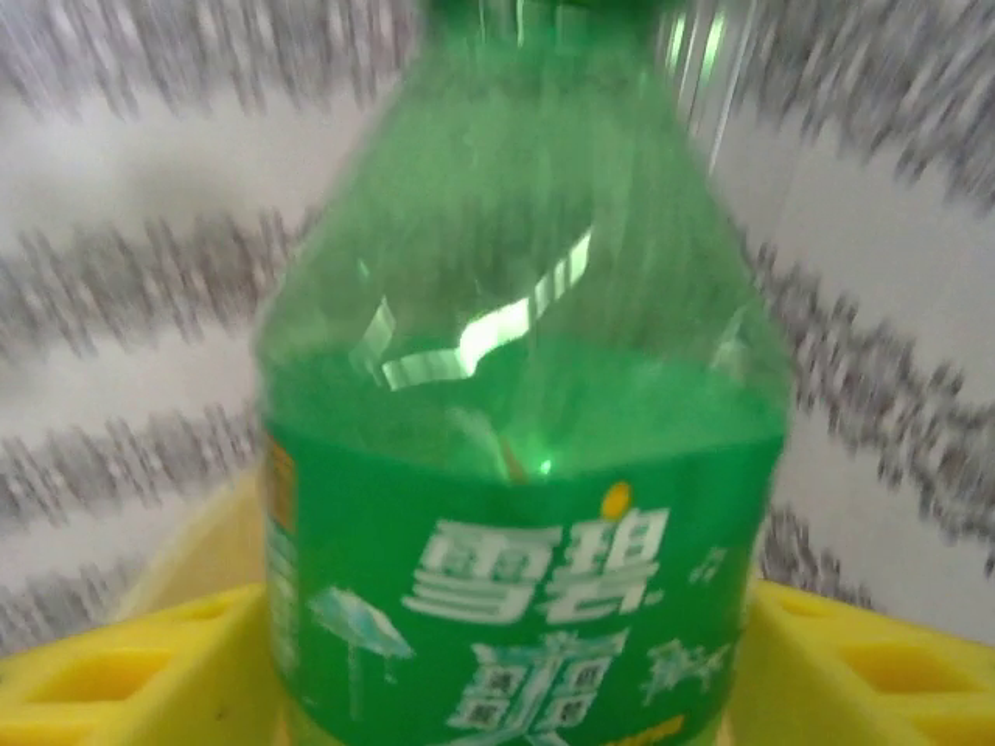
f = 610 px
Input: To get the tool pointing straight at the green plastic bottle at pixel x=521, y=467, which way do I go and by how much?
Output: 0.002 m right / 0.039 m up
